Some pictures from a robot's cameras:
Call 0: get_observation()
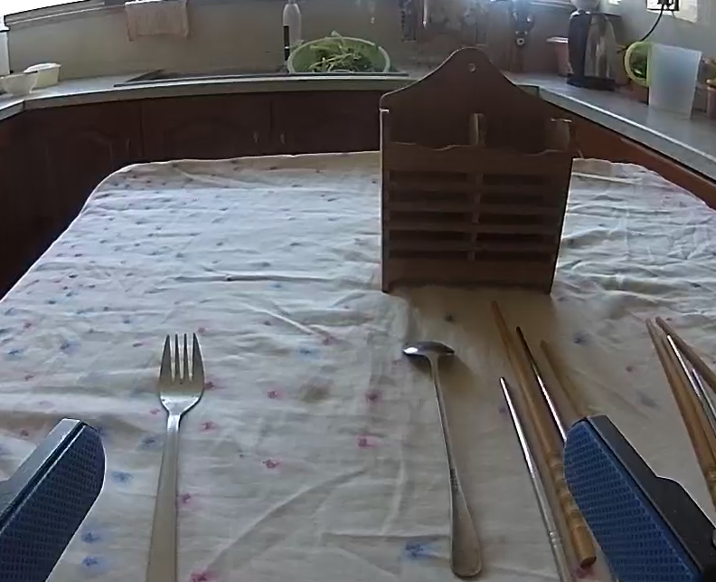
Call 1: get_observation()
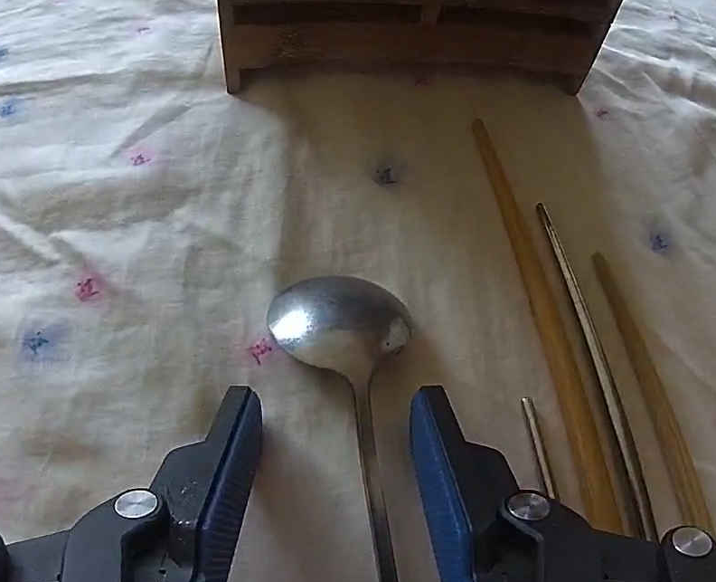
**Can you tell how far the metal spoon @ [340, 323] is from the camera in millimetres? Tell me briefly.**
About 136 millimetres from the camera.

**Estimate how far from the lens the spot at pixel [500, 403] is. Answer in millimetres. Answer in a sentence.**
It's about 135 millimetres away.

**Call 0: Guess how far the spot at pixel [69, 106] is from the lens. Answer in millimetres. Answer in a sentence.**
That's 1303 millimetres.

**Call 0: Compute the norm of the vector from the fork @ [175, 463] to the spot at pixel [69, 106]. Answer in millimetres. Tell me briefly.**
Somewhere around 1374 millimetres.

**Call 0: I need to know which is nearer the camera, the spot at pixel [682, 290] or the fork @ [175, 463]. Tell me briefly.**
Should be the fork @ [175, 463].

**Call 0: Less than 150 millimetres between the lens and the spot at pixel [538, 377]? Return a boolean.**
false

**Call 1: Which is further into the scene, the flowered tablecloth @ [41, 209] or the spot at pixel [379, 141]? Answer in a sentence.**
The spot at pixel [379, 141] is further.

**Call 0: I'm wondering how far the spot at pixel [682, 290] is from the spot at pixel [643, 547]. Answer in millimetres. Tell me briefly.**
440 millimetres

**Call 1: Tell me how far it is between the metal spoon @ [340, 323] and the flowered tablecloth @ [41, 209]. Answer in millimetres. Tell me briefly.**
95 millimetres or so.

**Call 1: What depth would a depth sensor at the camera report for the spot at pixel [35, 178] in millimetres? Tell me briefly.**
151 millimetres.

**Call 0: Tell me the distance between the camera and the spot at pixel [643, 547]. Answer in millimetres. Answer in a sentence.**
Its depth is about 76 millimetres.

